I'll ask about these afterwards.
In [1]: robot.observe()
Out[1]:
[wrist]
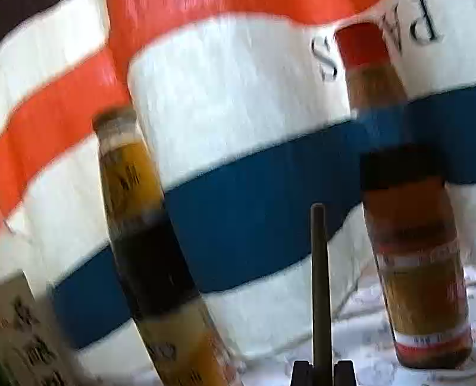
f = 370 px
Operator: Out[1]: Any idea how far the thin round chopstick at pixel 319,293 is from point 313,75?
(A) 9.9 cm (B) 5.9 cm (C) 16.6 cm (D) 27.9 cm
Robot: C
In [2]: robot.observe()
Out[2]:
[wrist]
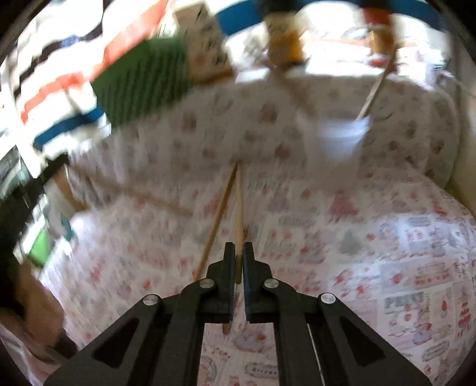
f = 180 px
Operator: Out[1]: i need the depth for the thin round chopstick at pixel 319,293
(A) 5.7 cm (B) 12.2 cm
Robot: B
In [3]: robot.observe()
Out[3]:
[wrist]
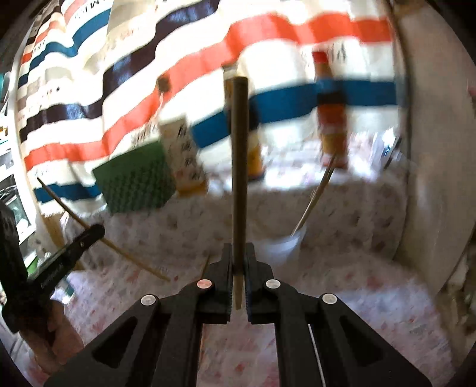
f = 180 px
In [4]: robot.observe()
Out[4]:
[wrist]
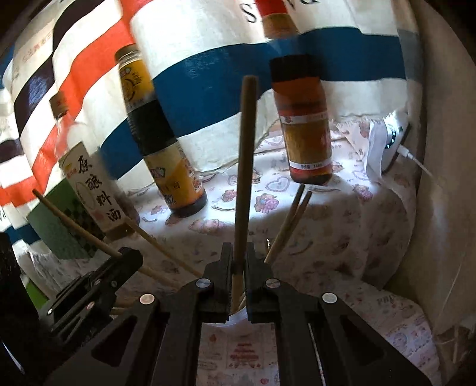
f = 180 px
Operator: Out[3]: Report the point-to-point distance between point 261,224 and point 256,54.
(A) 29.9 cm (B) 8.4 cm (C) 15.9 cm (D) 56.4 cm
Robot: A
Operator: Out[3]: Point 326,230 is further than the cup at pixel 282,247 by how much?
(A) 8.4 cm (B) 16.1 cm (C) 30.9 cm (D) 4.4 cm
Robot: A
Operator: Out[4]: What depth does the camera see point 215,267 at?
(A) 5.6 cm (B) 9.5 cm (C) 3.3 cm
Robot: B
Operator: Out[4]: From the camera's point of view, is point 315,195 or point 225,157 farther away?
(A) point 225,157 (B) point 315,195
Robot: B
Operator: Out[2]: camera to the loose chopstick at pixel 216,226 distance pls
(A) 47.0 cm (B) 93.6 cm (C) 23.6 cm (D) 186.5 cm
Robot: C
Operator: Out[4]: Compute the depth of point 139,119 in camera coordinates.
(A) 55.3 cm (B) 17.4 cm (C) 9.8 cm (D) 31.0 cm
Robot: B
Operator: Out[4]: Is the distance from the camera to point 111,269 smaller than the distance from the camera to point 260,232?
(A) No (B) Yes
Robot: B
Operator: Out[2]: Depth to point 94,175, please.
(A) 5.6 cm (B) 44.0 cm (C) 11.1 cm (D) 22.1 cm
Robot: B
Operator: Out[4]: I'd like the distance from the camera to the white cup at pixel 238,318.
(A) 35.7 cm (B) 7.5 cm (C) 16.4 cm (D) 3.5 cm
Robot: C
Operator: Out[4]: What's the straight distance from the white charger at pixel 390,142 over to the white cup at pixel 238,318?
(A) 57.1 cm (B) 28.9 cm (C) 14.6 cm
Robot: B
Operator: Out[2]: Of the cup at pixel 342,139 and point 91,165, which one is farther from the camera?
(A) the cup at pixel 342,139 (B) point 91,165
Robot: B
